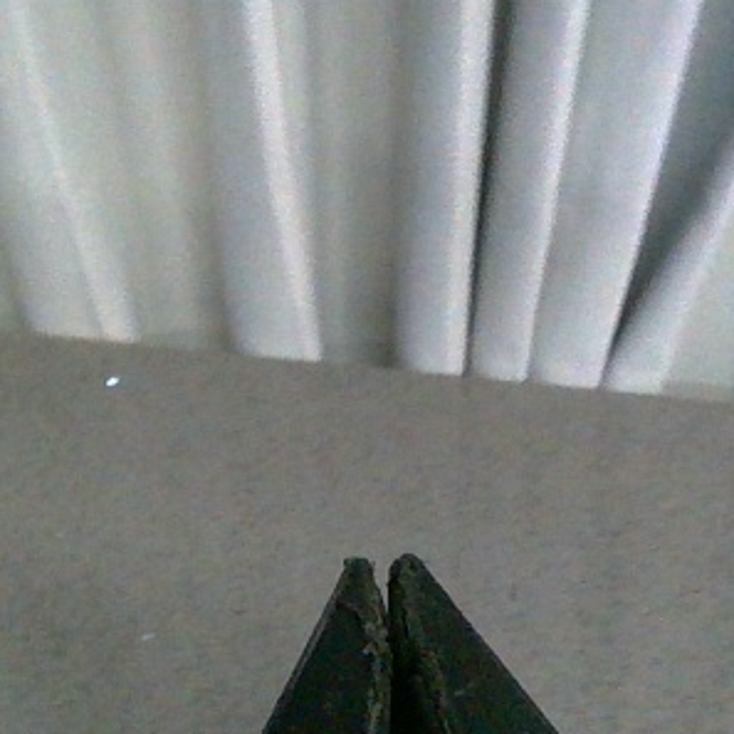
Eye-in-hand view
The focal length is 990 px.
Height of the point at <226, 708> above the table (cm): 0.0
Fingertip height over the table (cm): 26.5
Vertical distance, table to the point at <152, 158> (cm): 12.1
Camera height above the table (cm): 34.1
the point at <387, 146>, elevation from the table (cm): 13.9
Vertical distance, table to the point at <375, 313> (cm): 3.1
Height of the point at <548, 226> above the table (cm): 10.7
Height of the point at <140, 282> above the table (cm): 3.6
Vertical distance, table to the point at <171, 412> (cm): 0.0
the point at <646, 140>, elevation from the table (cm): 16.1
